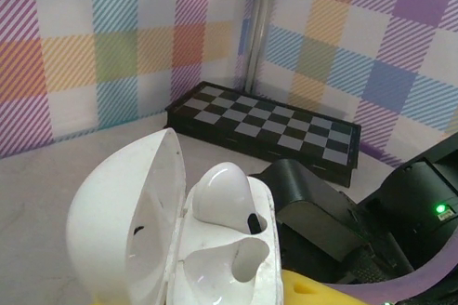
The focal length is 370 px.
A gripper closing on the white earbud needs an opening of about 1.3 cm.
Looking through the camera, the charging case is about 6.1 cm away.
Between the white earbud near (223, 199) and the chessboard near (262, 127), the distance is 60.7 cm.
In this image, the depth of the lid near (125, 206) is roughly 5.7 cm.
